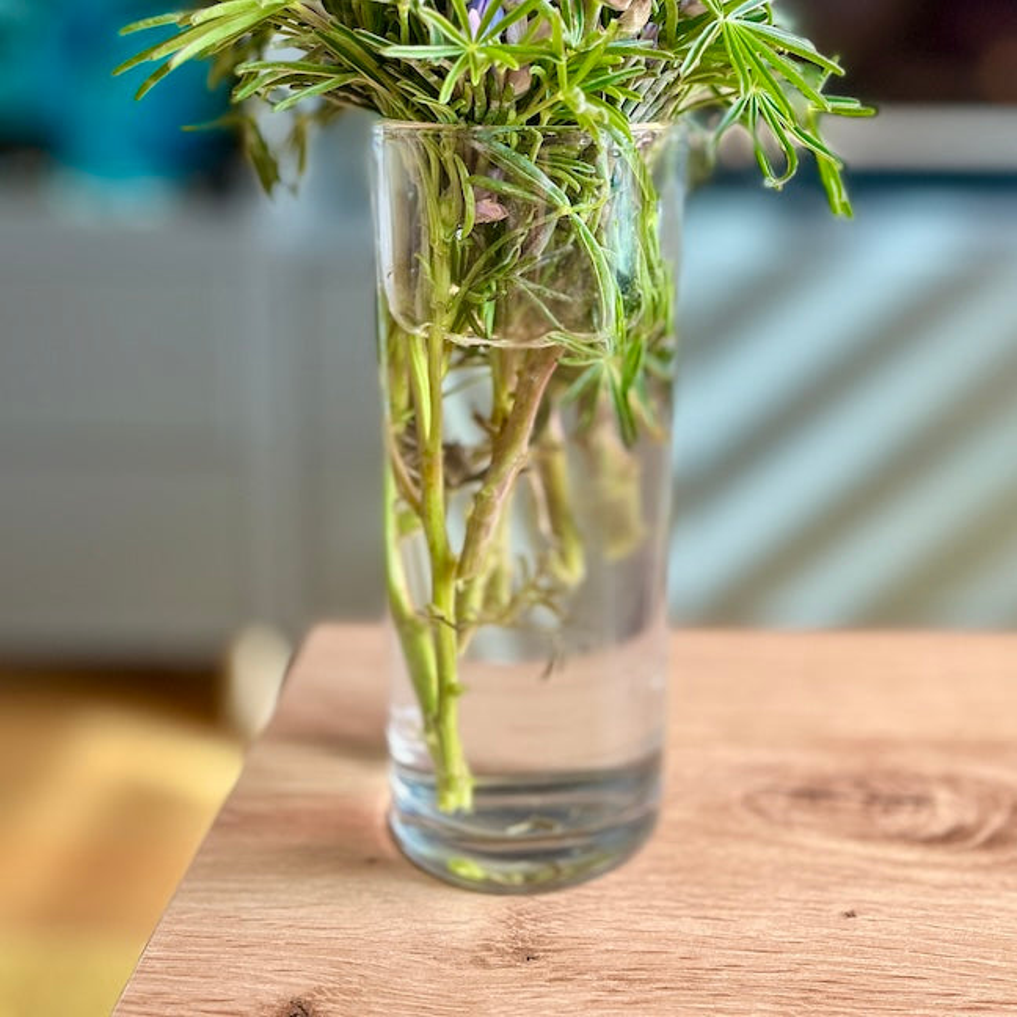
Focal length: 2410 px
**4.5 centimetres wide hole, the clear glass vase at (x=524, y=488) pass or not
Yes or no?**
no

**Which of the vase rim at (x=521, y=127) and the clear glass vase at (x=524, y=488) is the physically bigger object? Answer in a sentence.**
Going by longest dimension, the larger of the vase rim at (x=521, y=127) and the clear glass vase at (x=524, y=488) is the clear glass vase.

